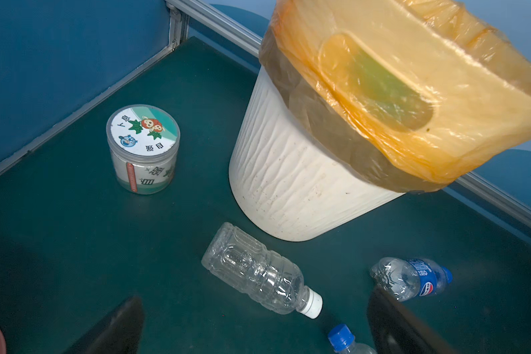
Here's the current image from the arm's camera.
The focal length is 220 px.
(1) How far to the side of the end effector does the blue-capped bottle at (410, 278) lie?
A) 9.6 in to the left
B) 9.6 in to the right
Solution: B
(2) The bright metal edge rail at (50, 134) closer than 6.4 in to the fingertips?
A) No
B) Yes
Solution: A
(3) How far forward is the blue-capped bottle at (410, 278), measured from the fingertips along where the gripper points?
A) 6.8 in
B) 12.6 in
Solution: A
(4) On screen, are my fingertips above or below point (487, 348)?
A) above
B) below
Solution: A
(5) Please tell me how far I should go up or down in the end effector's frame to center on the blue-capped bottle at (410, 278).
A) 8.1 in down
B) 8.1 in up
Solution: A
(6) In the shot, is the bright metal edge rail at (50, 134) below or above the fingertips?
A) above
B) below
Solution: A
